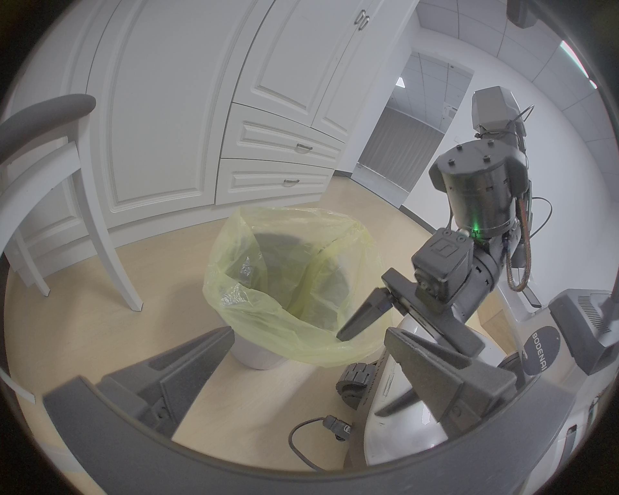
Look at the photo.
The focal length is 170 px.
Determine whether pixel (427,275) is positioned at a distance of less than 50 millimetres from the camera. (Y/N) N
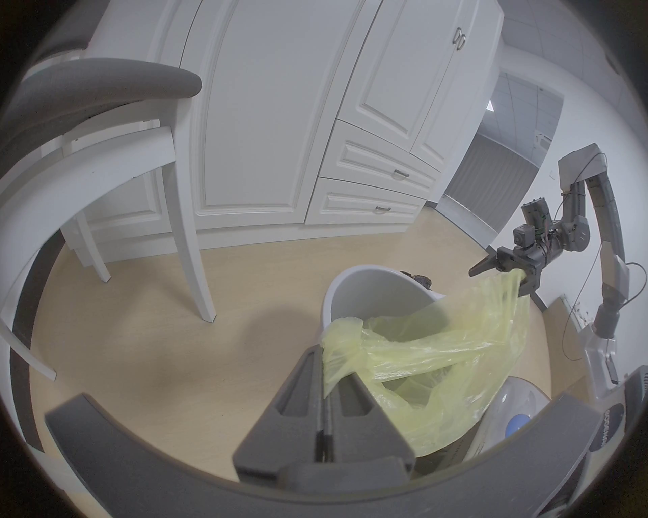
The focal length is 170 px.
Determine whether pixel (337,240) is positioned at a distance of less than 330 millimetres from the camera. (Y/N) N
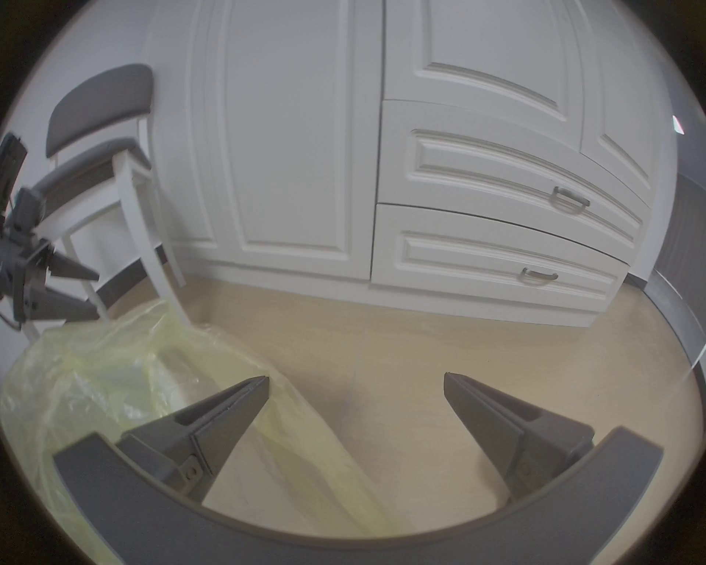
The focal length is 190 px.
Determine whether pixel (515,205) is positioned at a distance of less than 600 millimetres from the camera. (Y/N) Y
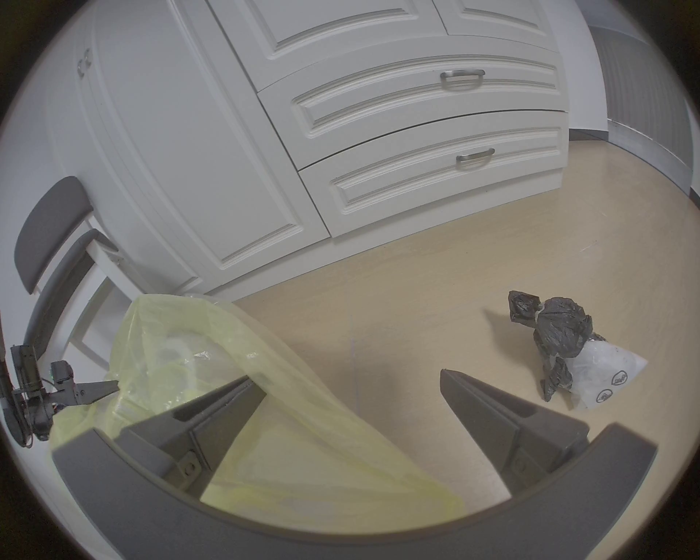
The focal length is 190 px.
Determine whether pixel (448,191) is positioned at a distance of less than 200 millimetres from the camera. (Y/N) N
